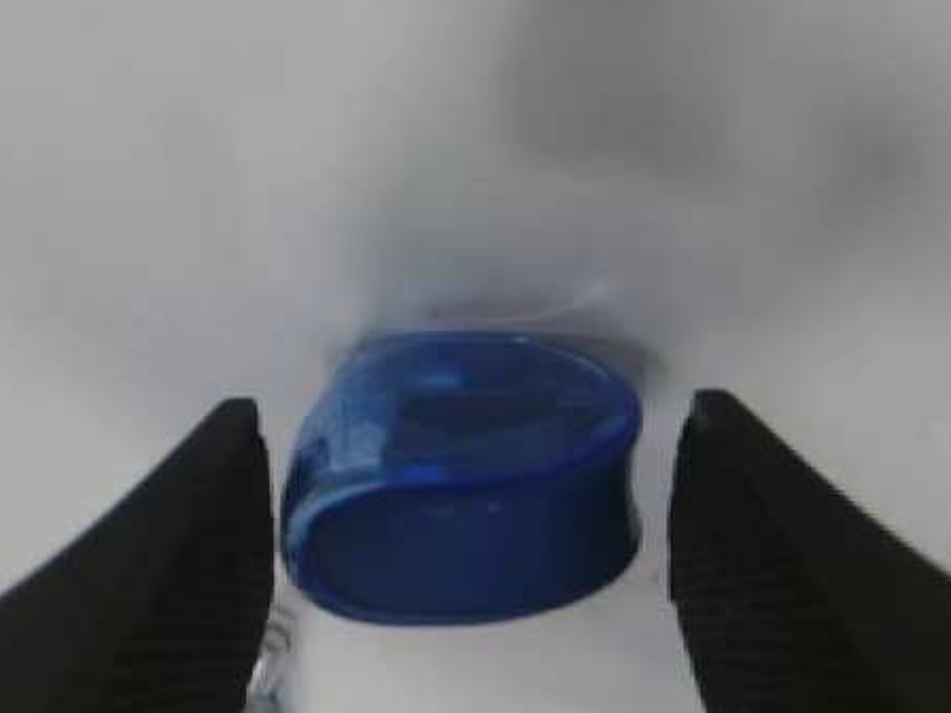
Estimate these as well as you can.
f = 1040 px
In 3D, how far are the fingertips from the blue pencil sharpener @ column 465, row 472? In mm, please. About 16 millimeters straight-line.
